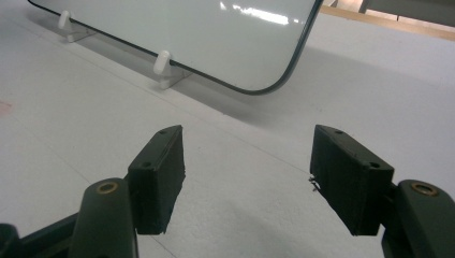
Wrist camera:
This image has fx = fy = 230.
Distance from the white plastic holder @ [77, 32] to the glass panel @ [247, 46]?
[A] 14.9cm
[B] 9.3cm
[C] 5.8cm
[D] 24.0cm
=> [D]
